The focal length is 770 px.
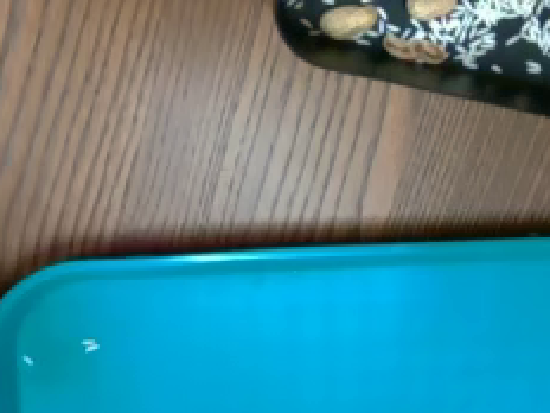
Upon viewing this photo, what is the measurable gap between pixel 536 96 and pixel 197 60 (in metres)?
0.15

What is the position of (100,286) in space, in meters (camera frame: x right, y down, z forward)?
(-0.080, 0.036, 0.355)

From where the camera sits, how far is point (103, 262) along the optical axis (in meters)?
0.34

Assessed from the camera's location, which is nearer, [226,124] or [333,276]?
[226,124]

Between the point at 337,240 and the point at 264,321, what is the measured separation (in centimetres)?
5.2

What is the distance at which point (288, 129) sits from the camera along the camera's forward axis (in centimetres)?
34.4

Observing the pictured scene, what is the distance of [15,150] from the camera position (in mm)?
330

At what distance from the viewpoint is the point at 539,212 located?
1.225ft

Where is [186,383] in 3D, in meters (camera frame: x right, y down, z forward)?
(-0.043, 0.084, 0.375)

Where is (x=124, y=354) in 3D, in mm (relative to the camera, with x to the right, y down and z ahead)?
(-71, 69, 367)

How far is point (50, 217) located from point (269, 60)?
0.12 meters

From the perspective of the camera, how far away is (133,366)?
36.9 cm

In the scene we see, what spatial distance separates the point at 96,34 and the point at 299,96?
0.303 feet

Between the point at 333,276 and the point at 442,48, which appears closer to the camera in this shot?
the point at 442,48

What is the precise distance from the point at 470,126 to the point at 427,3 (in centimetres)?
6.1

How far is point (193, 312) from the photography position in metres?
0.36

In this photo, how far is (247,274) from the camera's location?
14.25 inches

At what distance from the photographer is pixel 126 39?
0.32 metres

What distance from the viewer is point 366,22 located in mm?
331

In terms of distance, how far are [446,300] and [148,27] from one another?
19.1 centimetres
